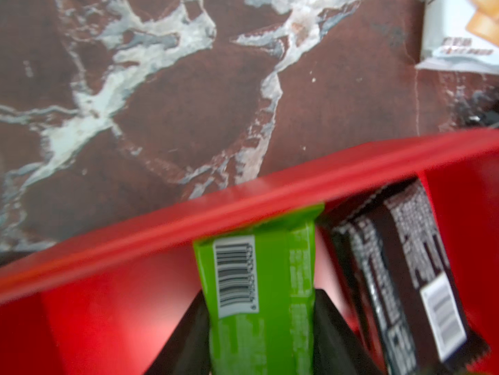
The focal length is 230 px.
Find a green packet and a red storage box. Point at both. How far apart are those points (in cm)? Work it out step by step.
Green packet: pixel (255, 265), depth ≈ 8.0 cm
Red storage box: pixel (83, 308), depth ≈ 10.8 cm
Difference in the image plane ≈ 8.6 cm
Depth difference = 10.8 - 8.0 = 2.8 cm
Distance = √(difference in the image plane² + depth difference²) = √(8.6² + 2.8²) = 9.0 cm
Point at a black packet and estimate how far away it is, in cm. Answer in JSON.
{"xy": [384, 233], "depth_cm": 8.3}
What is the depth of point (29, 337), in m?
0.098
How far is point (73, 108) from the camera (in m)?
0.107
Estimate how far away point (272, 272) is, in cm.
8.0
